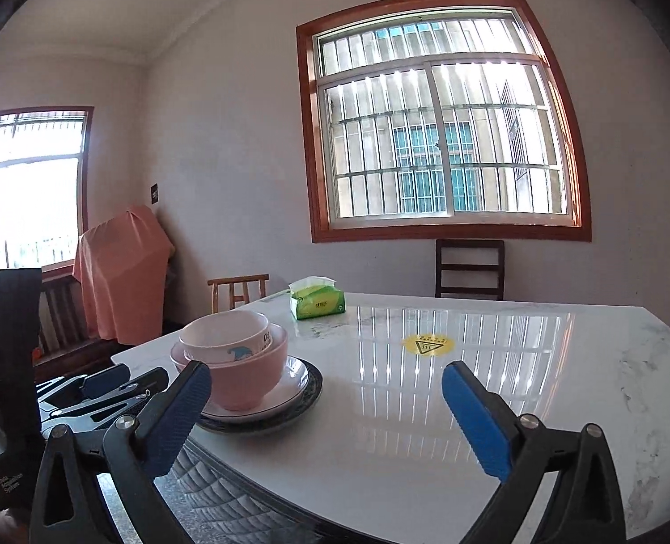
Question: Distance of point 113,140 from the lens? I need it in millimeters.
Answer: 2061

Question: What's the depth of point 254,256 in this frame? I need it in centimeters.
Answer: 182.3

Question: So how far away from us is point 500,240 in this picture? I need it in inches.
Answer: 44.6

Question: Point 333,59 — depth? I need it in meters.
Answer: 1.488

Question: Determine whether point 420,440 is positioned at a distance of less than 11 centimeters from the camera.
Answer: no

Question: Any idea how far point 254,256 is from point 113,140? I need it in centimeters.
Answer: 238.0

